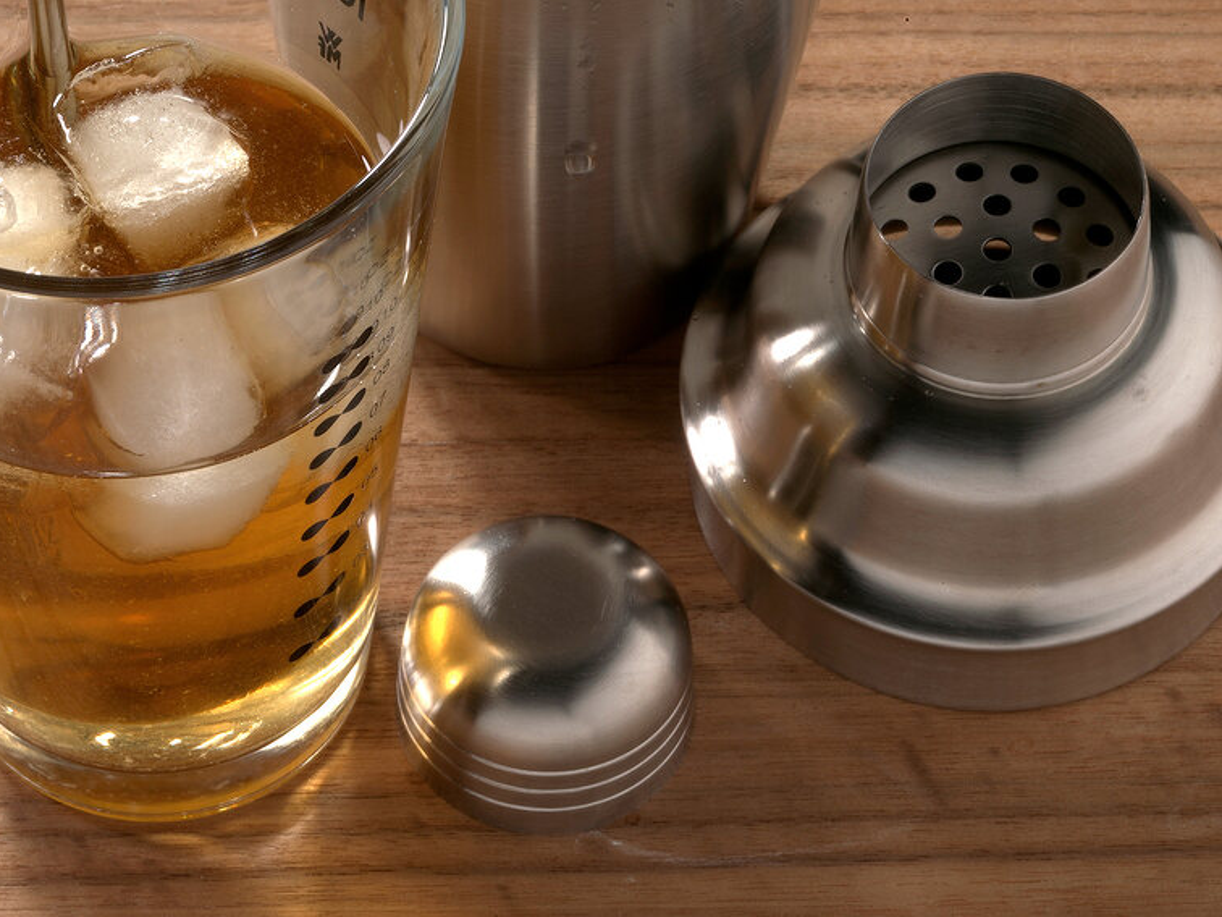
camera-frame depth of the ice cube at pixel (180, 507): approximately 16.8in
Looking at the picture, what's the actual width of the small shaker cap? approximately 1.6in
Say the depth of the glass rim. approximately 15.3in
